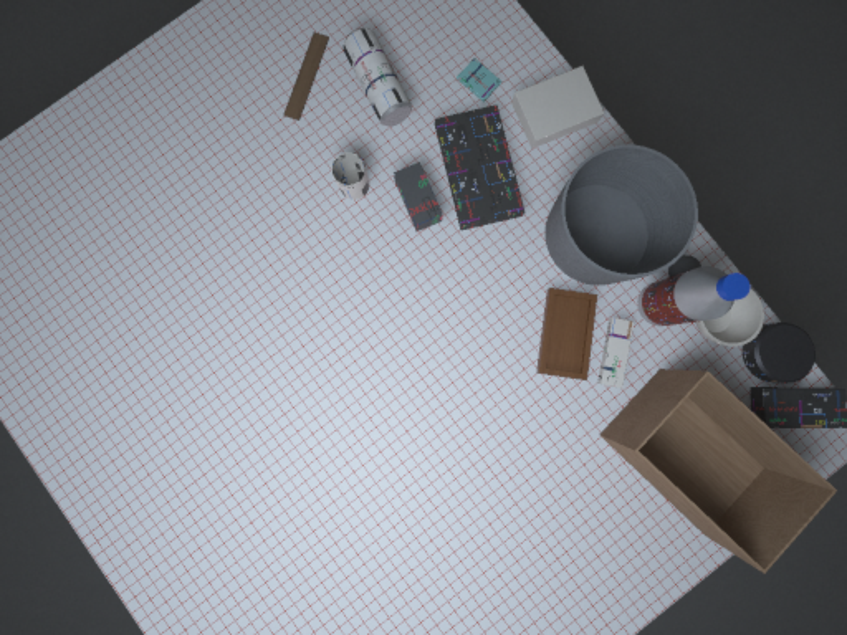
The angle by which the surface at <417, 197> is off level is 0°.
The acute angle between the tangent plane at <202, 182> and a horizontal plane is 0°.
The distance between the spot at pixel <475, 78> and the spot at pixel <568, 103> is 14.5 cm.
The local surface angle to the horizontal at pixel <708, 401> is 90°.
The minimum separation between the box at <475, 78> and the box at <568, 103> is 3.1 cm.
